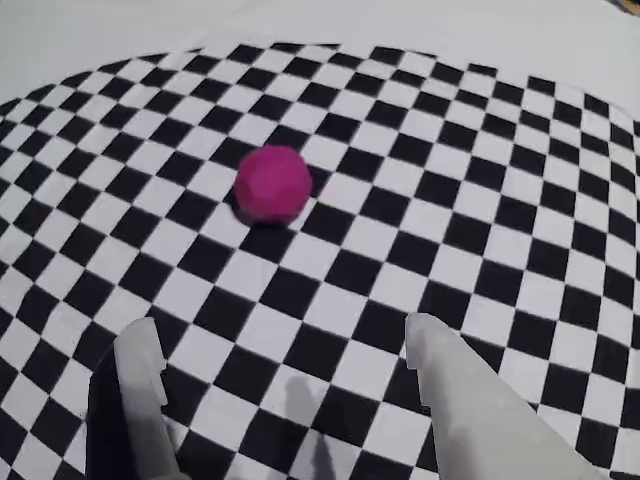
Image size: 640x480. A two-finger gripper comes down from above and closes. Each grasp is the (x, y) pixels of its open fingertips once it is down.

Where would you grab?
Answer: [[212, 212], [332, 186]]

